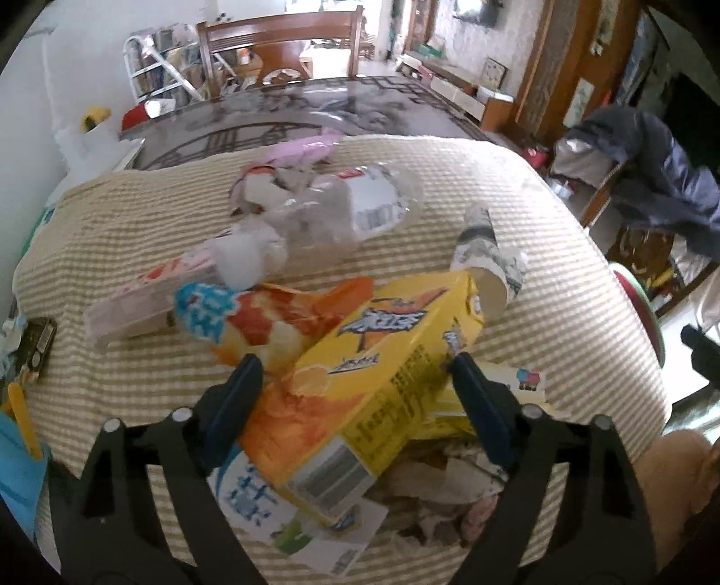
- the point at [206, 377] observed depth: 169 mm
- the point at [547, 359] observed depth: 191 mm
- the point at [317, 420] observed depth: 90 mm
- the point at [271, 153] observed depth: 249 mm
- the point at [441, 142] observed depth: 370 mm
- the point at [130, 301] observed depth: 142 mm
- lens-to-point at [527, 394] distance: 151 mm
